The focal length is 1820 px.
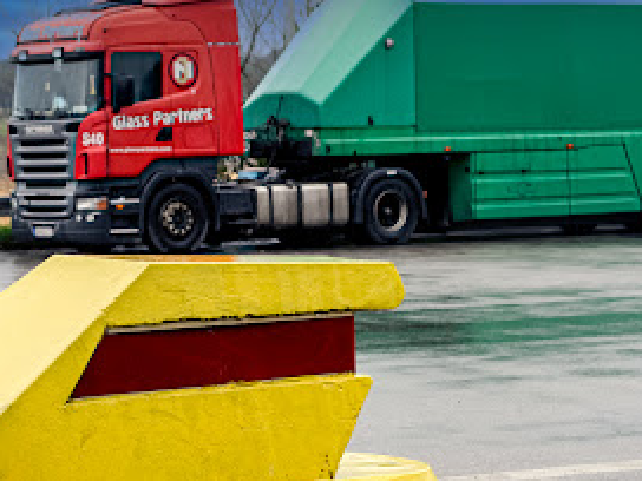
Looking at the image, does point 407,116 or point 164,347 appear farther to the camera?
point 407,116

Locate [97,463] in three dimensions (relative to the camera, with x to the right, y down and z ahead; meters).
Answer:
(-0.83, 0.83, 6.81)

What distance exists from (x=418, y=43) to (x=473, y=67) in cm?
112

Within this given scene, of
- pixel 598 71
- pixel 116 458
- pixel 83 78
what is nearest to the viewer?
pixel 116 458

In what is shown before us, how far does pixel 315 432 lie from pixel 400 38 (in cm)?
2071

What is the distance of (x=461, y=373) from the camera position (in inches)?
491

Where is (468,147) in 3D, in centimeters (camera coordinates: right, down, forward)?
(231, -146, 2850)

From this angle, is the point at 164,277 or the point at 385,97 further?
the point at 385,97

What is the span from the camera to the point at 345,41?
90.8ft

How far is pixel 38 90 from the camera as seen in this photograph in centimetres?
2521

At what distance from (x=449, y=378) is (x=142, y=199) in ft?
43.7

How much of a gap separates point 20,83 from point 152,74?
2103 millimetres

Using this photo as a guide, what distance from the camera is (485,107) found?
94.4 ft

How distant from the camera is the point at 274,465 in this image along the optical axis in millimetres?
7337

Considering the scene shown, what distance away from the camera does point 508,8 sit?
28.9m

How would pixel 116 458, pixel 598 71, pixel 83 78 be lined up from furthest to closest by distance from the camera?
pixel 598 71, pixel 83 78, pixel 116 458

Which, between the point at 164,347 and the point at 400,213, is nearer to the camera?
the point at 164,347

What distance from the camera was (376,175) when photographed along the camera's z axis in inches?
1098

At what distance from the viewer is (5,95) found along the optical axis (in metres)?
27.9

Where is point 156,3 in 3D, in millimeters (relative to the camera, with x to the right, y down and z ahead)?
(-2271, -3283, 25036)

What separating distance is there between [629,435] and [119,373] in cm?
393

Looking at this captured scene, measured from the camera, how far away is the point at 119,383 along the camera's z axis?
691 centimetres

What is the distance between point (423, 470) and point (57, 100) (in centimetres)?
1786
